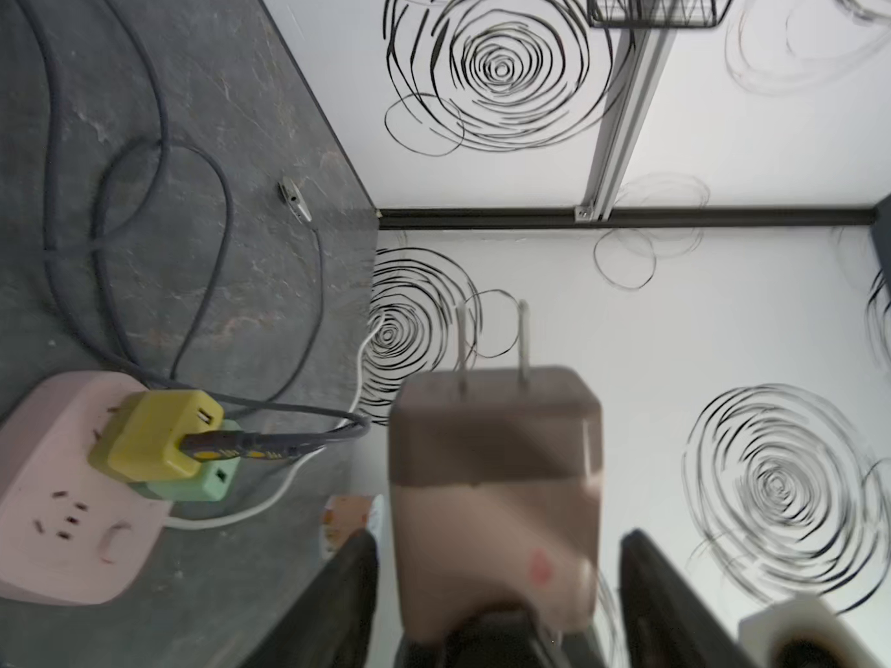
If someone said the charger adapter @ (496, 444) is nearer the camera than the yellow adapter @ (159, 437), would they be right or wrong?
Right.

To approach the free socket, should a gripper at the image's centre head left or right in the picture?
Left.

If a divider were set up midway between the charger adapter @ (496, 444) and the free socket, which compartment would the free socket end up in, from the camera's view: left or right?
Left.

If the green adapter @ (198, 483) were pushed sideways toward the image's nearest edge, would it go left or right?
Left.

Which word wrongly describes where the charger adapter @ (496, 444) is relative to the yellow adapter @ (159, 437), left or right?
Left.

